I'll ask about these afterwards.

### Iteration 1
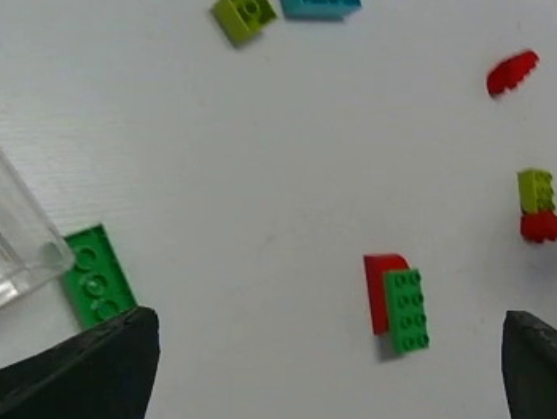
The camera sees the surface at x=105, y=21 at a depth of 0.411 meters.
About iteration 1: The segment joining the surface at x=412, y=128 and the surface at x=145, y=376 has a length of 0.448 meters.

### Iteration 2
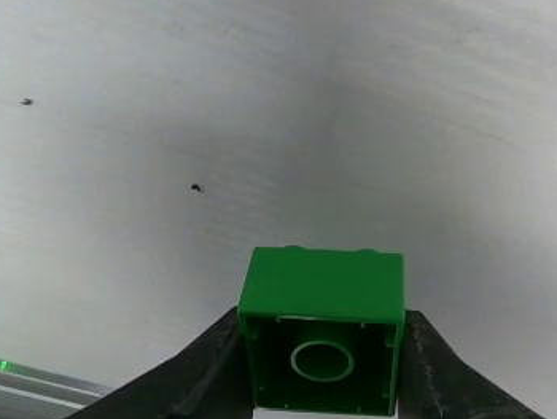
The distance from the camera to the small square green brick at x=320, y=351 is 0.132 meters.
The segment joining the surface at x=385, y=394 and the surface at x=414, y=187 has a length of 0.047 meters.
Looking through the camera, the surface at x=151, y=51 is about 0.135 meters away.

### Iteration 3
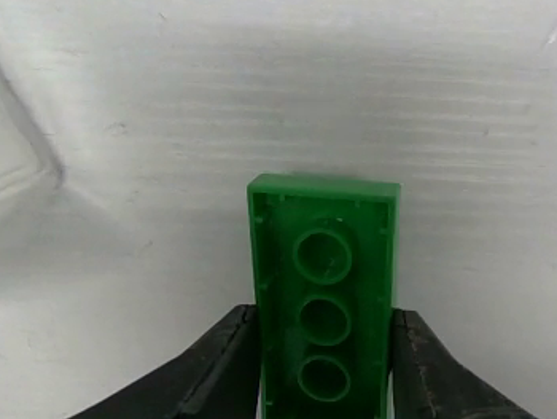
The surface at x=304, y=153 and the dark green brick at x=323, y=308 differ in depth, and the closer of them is the dark green brick at x=323, y=308.
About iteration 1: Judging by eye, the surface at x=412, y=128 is 0.552 meters from the camera.

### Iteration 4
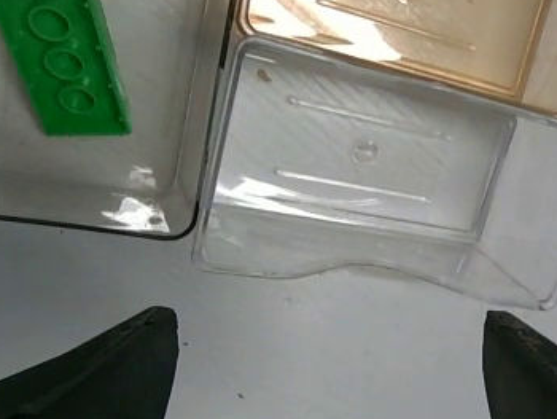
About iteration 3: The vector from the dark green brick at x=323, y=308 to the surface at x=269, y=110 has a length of 0.052 meters.
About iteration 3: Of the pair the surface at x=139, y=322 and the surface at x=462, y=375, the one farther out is the surface at x=139, y=322.
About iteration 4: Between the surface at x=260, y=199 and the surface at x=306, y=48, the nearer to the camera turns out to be the surface at x=306, y=48.
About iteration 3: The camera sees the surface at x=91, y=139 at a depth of 0.168 meters.
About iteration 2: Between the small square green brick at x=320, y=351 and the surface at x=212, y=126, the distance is 0.055 meters.
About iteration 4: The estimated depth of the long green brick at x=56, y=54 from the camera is 0.226 meters.
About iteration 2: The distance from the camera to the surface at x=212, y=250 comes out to 0.161 meters.
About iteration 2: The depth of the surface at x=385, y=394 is 0.134 meters.
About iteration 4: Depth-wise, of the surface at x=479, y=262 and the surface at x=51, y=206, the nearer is the surface at x=51, y=206.
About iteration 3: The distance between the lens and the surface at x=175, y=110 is 0.163 meters.
